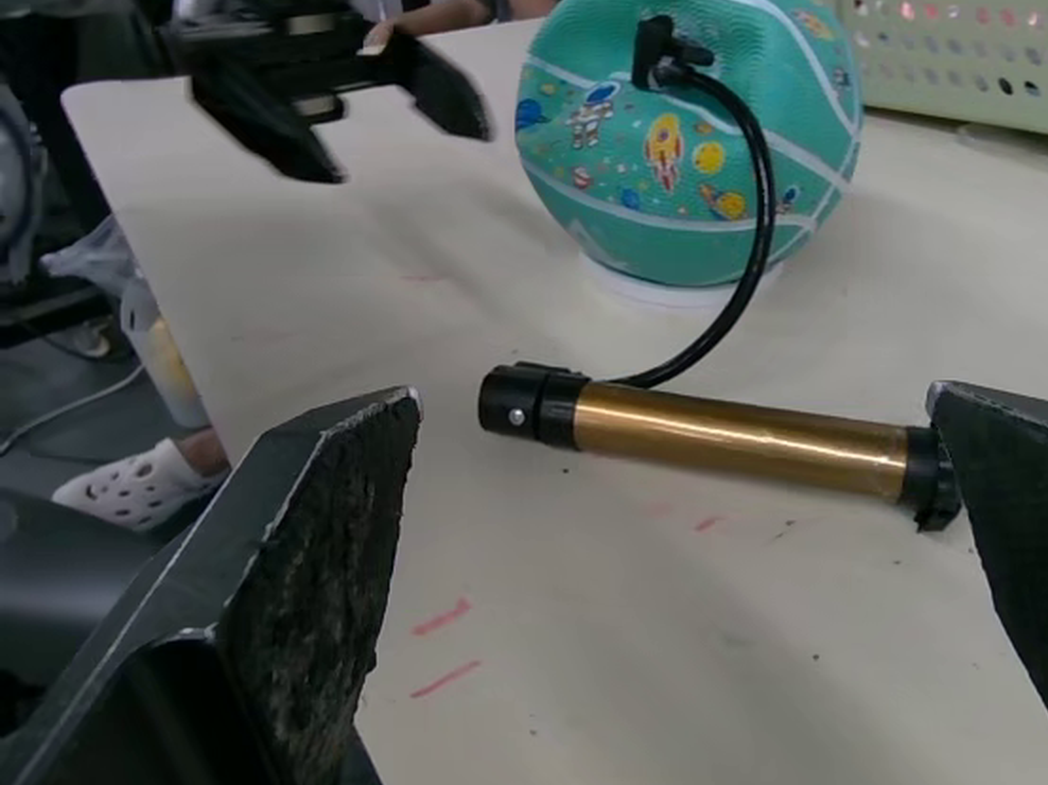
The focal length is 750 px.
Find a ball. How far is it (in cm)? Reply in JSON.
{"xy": [646, 176], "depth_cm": 34.0}
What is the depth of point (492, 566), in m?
0.257
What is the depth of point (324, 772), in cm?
6.8
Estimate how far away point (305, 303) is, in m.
0.395
